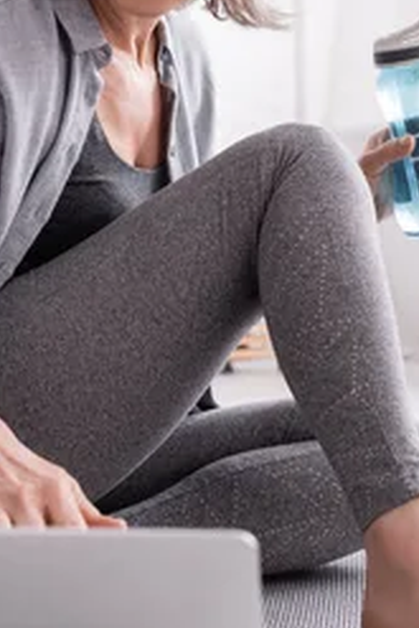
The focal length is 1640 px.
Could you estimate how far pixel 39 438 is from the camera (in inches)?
47.2

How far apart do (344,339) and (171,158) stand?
0.32 metres

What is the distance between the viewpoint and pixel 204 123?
144cm

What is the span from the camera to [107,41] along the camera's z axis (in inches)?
49.3

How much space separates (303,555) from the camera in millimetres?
1424

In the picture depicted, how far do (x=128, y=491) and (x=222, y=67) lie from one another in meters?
4.23

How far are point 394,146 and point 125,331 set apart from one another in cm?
32

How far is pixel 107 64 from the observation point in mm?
1253

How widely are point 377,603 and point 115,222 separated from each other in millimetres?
332

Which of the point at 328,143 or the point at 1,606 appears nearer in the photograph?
the point at 1,606

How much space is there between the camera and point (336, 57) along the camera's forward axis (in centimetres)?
584

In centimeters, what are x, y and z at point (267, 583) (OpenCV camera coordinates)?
(5, 24, 144)

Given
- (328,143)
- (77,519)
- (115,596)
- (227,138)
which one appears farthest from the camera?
(227,138)

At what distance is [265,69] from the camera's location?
18.7ft

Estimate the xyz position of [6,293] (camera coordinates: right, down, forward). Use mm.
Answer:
(-150, -15, 1205)

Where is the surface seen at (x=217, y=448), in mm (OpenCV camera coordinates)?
(6, 116, 1422)

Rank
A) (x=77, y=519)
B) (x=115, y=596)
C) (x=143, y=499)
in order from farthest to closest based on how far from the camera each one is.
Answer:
(x=143, y=499) > (x=77, y=519) > (x=115, y=596)

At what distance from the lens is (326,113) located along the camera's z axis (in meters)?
5.85

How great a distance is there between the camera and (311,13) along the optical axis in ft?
19.0

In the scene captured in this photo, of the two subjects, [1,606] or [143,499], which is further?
[143,499]

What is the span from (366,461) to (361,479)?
13 mm

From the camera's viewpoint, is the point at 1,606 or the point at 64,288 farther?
the point at 64,288

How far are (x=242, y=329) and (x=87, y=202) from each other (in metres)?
0.17
